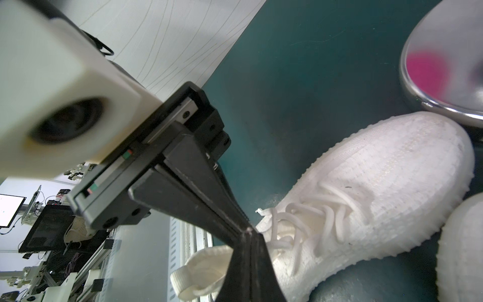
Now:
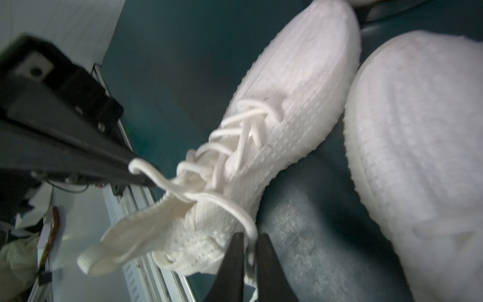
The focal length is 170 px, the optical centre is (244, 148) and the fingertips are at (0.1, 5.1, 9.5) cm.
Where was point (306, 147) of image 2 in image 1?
[385, 251]
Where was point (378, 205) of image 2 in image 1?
out of view
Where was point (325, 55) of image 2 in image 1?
[428, 172]
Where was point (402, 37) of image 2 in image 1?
out of view
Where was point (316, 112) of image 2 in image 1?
[406, 224]
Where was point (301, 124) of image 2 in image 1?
[386, 231]
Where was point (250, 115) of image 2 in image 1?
[333, 201]
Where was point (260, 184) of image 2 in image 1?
[329, 272]
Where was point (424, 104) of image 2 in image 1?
out of view
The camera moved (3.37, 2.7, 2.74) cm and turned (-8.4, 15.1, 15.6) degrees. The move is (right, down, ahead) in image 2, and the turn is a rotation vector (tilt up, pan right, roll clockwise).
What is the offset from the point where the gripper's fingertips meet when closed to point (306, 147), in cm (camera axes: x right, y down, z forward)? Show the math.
Match in image 1: (385, 251)
Lens distortion: small, but non-square pixels can throw off triangulation
Depth by eye ≈ 13.4 cm
Right of the camera = (x - centre x) · depth / focal length = (306 - 244) · 13.4 / 170 = 4.9 cm
Down from the camera = (y - centre y) · depth / focal length = (147 - 148) · 13.4 / 170 = -0.1 cm
Offset = (right, down, depth) - fingertips = (4.9, -0.1, 13.4) - (0.1, 5.1, 9.5) = (4.8, -5.2, 3.9) cm
Would the fingertips close on that exact spot? no
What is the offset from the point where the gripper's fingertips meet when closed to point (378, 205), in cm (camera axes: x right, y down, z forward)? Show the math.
Match in image 1: out of view, so can't triangulate
Depth by eye ≈ 9.2 cm
Right of the camera ≈ 7.3 cm
Down from the camera ≈ 2.9 cm
Offset = (right, down, depth) - fingertips = (7.3, 2.9, 9.2) - (0.1, 5.1, 9.5) = (7.2, -2.2, -0.3) cm
Would the fingertips close on that exact spot? no
